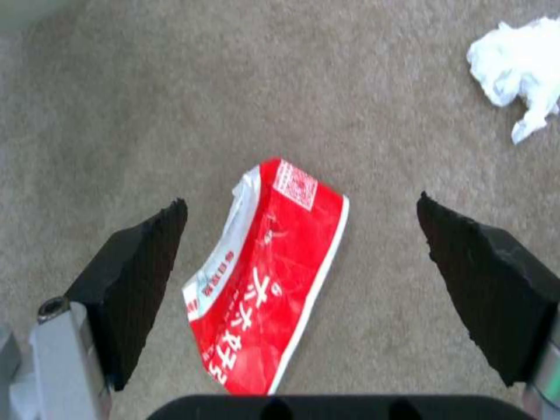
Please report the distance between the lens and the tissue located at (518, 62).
9.9 inches.
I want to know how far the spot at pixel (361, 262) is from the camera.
10.5 inches.
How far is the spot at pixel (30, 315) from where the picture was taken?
10.8 inches.
